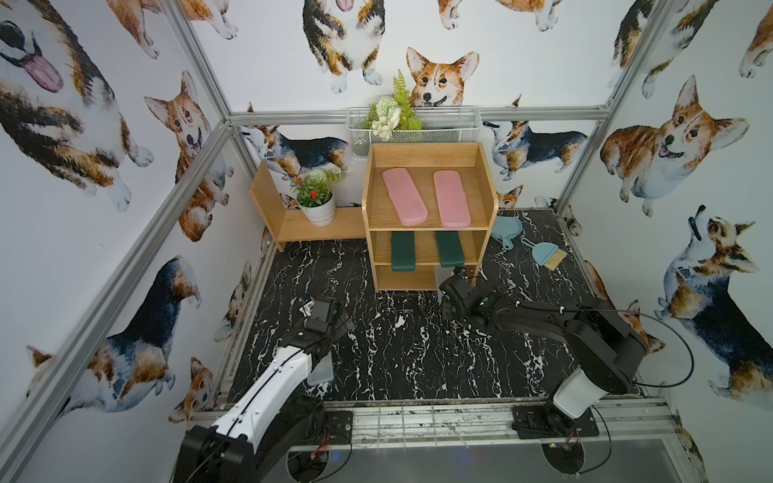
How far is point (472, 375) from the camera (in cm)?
83.6
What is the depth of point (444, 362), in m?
0.857
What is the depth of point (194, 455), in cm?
39.7
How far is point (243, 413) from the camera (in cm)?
44.7
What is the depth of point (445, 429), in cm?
75.7
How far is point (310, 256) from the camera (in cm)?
110.5
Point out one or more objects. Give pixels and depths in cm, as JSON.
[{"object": "red flower plant white pot", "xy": [315, 195], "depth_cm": 99.2}, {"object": "low wooden corner shelf", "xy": [287, 225], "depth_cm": 111.7}, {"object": "aluminium frame rails", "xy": [553, 413], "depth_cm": 66.5}]
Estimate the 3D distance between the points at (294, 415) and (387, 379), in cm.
28.2
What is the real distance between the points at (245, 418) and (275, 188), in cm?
80.9
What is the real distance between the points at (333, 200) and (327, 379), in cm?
56.8
